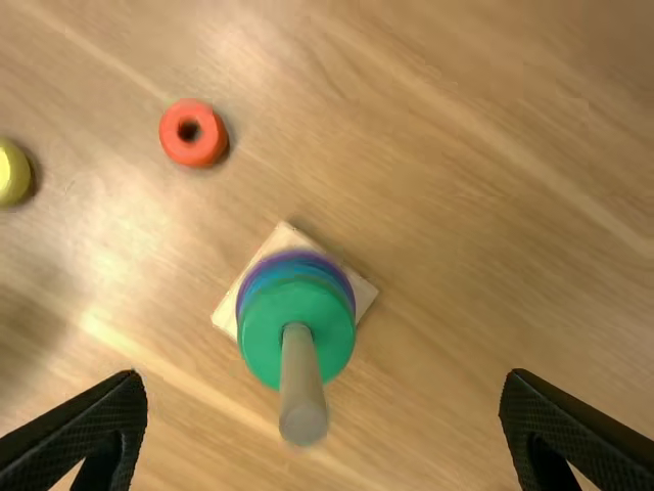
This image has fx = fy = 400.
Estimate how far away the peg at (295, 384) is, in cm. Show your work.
Physical size ≈ 1.3 cm
Edges: (280, 384), (322, 384)
Size in pixels = 322 - 280 = 42 px
Depth = focal length × physical size / size in pixels = 400 × 1.3 / 42 = 12.4 cm
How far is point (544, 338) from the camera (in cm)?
31.0
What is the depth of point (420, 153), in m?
0.294
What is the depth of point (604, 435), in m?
0.061
